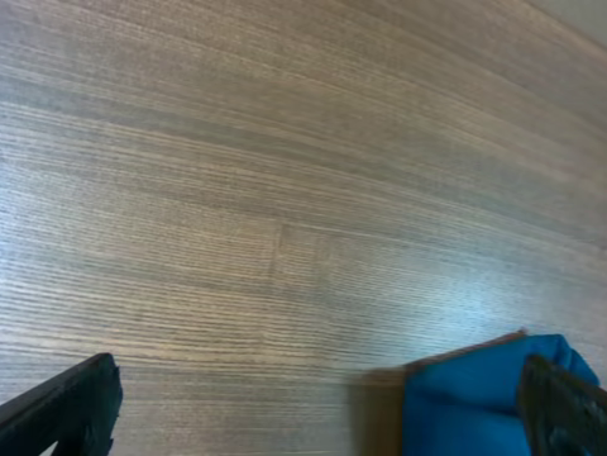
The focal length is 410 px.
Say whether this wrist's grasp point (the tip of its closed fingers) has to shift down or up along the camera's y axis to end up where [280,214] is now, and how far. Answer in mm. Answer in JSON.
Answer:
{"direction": "up", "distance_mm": 43}

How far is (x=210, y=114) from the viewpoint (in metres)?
0.277

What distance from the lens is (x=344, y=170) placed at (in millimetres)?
309

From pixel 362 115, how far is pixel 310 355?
0.184 metres

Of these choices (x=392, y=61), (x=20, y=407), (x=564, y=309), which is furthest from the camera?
(x=564, y=309)

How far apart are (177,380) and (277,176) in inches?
5.73

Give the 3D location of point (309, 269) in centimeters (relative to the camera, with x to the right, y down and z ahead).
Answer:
(0.4, 2.9, 28.9)

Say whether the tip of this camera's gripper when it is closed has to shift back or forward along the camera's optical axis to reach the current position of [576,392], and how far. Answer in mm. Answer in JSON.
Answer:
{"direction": "back", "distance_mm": 23}

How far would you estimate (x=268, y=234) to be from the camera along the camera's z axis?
282 millimetres

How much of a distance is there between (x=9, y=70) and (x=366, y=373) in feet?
0.962

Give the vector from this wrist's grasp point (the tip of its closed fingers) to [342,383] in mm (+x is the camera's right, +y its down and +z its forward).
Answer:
(24, 75, 193)

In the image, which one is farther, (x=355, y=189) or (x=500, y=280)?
(x=500, y=280)

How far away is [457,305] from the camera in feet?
1.091

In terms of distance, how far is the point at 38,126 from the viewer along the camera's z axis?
24.0cm

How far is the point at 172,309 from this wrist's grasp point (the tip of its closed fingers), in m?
0.180

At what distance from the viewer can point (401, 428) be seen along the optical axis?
0.301 meters

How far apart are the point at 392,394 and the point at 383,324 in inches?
2.04

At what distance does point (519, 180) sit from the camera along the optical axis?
375 millimetres

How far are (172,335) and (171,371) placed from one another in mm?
22

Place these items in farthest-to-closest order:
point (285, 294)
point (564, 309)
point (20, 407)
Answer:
1. point (564, 309)
2. point (285, 294)
3. point (20, 407)

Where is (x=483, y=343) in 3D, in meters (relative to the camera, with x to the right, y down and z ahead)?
(0.152, 0.098, 0.338)

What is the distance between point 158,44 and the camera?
27.0 cm

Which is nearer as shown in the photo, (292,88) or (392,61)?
(292,88)

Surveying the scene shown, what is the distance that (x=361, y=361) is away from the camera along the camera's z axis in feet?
0.969

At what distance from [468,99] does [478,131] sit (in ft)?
0.098

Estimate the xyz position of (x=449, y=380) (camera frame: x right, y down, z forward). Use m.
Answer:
(0.113, 0.117, 0.309)

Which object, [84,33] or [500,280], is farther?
[500,280]
